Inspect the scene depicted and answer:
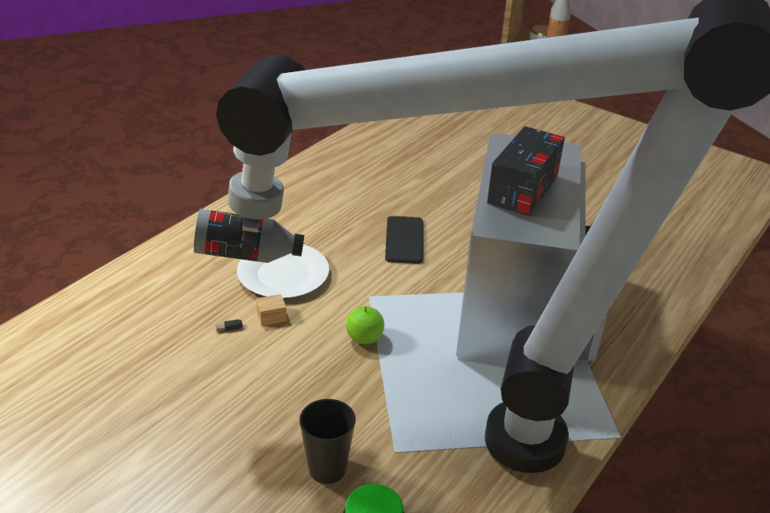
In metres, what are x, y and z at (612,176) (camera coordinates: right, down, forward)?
(0.494, -0.173, 1.865)

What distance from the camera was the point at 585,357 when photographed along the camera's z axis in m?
1.364

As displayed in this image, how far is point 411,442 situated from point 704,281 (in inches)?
26.79

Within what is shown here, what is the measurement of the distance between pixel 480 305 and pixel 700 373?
140.9cm

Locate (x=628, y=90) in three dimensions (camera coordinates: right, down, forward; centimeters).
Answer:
(24.9, -17.0, 87.9)

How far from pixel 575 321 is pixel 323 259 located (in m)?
0.616

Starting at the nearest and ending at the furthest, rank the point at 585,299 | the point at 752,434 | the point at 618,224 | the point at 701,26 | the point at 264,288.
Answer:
the point at 701,26
the point at 618,224
the point at 585,299
the point at 264,288
the point at 752,434

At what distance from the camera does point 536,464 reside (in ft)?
3.889

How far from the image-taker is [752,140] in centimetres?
362.1

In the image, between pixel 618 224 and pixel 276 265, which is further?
pixel 276 265

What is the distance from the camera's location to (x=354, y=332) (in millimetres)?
1370

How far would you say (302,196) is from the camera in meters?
1.750

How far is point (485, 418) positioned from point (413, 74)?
1.872 ft

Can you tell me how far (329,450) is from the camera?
1118mm

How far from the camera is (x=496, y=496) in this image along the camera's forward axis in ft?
3.829

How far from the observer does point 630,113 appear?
12.397ft
